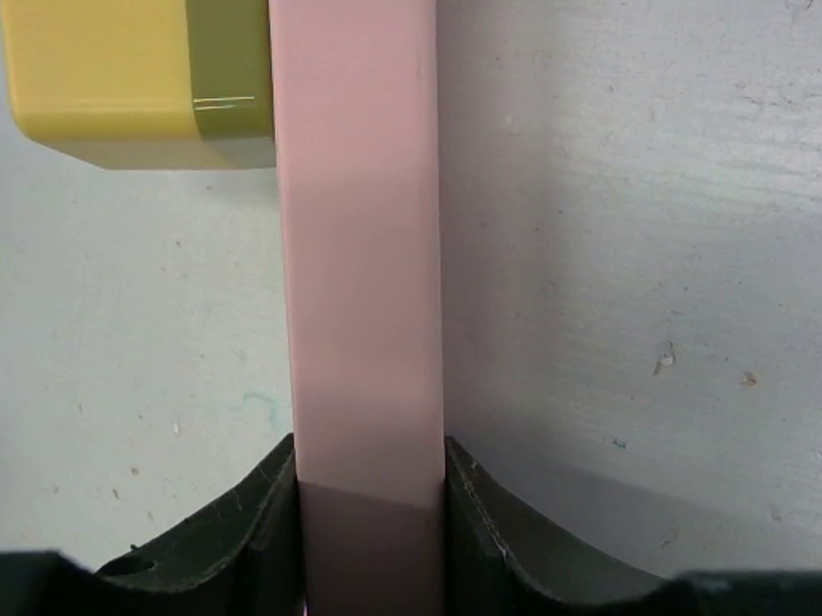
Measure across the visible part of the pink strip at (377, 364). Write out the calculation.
Actual size ≈ 2.6 cm
Opposite edges: (292, 366), (441, 363)
Apparent size = √((441 − 292)² + (366 − 363)²) = 149 px
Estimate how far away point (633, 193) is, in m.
0.12
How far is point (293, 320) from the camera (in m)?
0.11
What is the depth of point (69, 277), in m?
0.21
